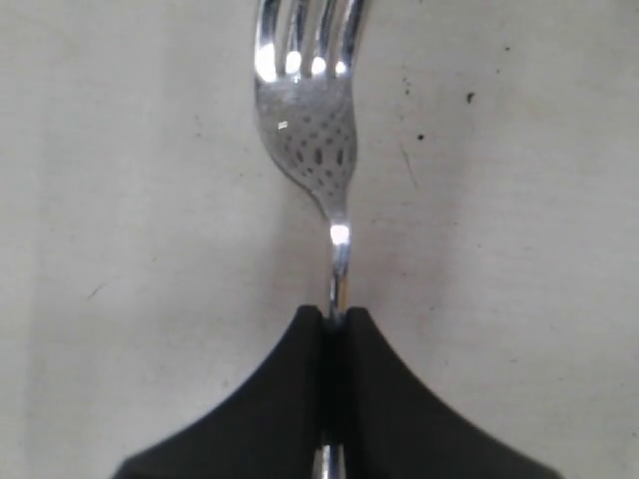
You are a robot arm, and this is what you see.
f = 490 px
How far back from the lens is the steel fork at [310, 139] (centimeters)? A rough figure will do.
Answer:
12 cm
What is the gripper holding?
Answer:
A fork's handle
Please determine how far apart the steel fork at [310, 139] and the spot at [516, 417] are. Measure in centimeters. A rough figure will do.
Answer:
10 cm
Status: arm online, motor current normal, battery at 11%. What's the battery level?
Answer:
11%
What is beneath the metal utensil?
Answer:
A pale, speckled surface is beneath the fork.
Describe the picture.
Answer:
A shiny metal fork is seen from above between dark gripper fingers, over a pale surface with dark specks.
